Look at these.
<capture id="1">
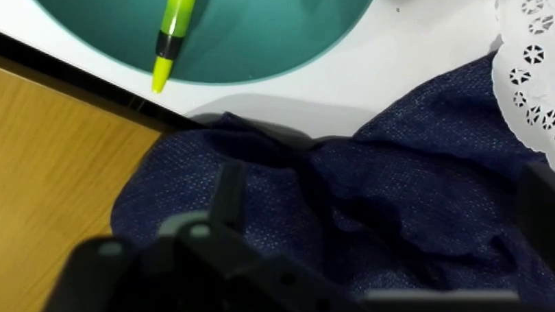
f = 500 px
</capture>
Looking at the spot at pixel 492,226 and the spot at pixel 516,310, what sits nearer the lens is the spot at pixel 516,310.
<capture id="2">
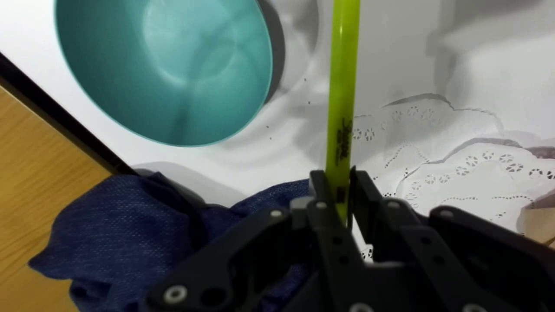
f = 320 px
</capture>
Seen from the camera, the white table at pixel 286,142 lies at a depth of 375 mm.
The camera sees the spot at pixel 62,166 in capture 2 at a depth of 374 mm.
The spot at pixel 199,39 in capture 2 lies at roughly 306 mm from the camera.
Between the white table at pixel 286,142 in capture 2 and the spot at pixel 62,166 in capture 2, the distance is 265 mm.
